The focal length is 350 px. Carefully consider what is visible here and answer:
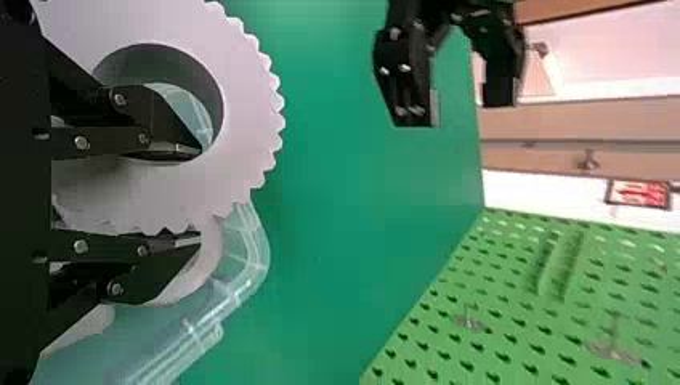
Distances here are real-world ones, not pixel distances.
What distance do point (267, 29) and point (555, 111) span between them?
1.663 meters

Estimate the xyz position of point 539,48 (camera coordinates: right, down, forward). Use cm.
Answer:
(117.2, -87.0, 203.0)

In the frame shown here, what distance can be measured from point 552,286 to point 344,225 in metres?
0.528

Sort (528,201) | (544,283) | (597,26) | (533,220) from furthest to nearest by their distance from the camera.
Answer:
1. (597,26)
2. (528,201)
3. (533,220)
4. (544,283)

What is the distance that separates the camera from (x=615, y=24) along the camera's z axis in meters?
1.852

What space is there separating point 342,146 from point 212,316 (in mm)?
368

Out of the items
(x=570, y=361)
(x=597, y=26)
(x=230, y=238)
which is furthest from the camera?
(x=597, y=26)

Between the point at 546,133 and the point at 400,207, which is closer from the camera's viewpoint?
the point at 400,207

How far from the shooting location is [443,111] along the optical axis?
832mm

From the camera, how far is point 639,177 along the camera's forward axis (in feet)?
4.041

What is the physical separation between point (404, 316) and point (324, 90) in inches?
21.79

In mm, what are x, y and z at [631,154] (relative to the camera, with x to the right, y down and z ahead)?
(1150, -163, 1359)

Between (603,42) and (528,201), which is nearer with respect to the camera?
(528,201)

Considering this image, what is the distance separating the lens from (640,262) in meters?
0.785

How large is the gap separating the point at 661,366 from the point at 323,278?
594 mm

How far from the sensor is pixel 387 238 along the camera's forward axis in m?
0.727

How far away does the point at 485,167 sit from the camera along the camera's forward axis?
1613 millimetres

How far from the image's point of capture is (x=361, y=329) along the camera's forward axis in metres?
0.696

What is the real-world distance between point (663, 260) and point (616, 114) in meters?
1.035

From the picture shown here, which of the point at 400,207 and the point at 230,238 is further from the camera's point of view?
the point at 400,207

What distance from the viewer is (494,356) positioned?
674 mm

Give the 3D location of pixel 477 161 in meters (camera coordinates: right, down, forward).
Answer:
(0.400, -0.102, 1.021)

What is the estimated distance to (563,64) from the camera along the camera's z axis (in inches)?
81.04
